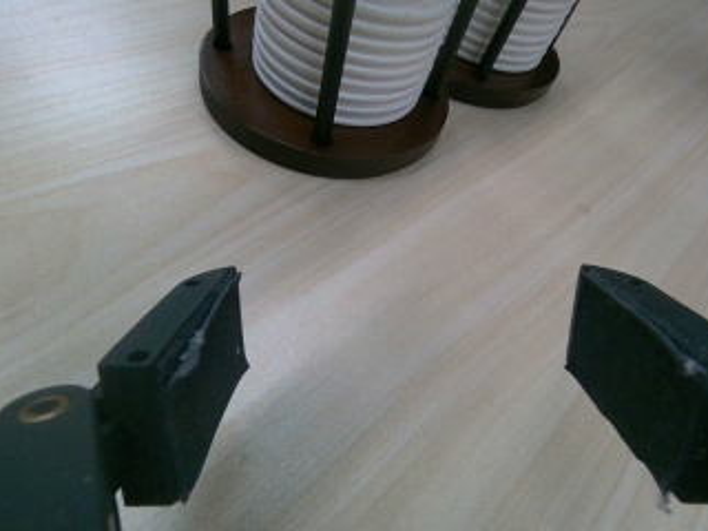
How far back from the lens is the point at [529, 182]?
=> Depth: 8.4 inches.
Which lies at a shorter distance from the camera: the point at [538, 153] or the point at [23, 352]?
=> The point at [23, 352] is closer.
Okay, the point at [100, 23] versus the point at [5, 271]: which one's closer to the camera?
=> The nearer one is the point at [5, 271].
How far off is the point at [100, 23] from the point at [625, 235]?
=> I get 9.7 inches.
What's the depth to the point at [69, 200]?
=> The camera is 6.0 inches from the point at [69, 200].
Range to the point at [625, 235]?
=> I'd estimate 8.2 inches.
